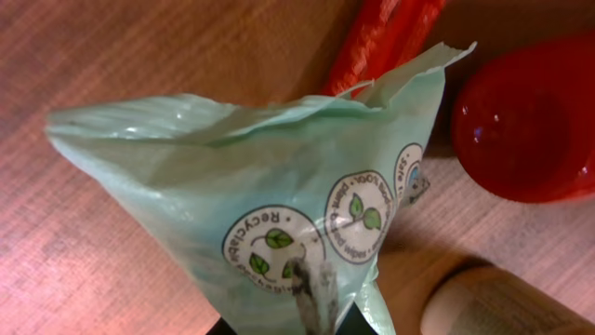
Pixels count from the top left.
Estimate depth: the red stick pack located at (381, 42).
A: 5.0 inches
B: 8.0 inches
A
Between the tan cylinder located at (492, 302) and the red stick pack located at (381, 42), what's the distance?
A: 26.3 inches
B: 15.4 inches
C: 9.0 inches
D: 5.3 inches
D
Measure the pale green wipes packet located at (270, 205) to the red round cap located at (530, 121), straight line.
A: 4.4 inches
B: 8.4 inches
A
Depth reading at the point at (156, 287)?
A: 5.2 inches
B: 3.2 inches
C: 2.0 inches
A
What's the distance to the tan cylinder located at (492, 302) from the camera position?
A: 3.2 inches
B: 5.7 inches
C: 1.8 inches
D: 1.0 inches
B
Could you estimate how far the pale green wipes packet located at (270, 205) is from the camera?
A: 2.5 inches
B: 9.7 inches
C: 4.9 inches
A
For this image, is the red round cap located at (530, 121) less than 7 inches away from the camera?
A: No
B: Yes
B
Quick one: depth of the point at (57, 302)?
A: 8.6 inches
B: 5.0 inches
B
